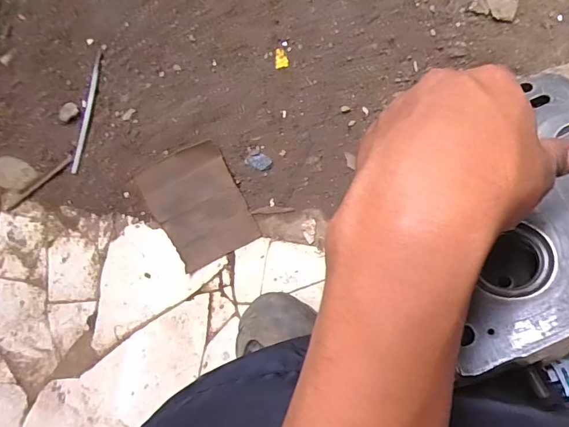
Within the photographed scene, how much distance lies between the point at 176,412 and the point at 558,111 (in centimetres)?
30.8

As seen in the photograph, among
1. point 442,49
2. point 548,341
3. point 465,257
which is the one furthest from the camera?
point 442,49

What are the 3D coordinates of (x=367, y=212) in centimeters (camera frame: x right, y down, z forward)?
(3.0, 0.0, 15.2)

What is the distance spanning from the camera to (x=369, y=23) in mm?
375

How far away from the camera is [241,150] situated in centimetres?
37.8

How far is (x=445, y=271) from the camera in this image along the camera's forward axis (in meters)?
0.135

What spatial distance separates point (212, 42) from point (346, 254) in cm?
29.4

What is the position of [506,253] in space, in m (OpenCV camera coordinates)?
(0.151, 0.027, 0.275)

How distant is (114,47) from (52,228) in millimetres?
165

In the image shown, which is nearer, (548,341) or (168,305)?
(548,341)

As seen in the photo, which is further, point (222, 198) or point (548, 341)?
point (222, 198)

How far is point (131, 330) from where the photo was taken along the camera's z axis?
0.388 m

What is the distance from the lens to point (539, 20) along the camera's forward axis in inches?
14.16

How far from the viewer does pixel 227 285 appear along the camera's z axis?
1.267 feet

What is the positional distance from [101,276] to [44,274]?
47mm

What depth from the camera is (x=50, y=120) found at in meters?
0.382

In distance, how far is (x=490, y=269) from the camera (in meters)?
0.280

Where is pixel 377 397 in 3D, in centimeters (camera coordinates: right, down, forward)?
(3.1, 6.0, 13.6)

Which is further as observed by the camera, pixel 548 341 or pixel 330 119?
pixel 330 119

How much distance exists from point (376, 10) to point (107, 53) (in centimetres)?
23.9

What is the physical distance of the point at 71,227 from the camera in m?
0.385

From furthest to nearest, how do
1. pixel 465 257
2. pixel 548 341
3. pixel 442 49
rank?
pixel 442 49 → pixel 548 341 → pixel 465 257

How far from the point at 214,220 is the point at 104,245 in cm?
9.9
